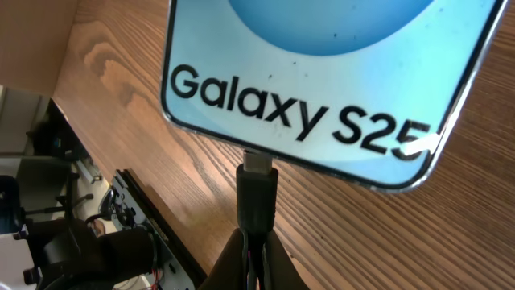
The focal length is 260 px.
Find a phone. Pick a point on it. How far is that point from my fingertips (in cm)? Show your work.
Where the fingertips would meet: at (254, 240), depth ≈ 9.5 cm
Phone: at (324, 81), depth ≈ 5.8 cm
Forward = object depth − fingertip depth = 5.8 − 9.5 = -3.7 cm
Right of the fingertips ≈ 1.6 cm
Down from the fingertips ≈ -4.9 cm
Distance = √(forward² + right² + down²) = √((-3.7)² + 1.6² + (-4.9)²) = 6.3 cm
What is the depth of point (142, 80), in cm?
43.7
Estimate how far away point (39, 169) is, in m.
2.130
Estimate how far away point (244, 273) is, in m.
0.068
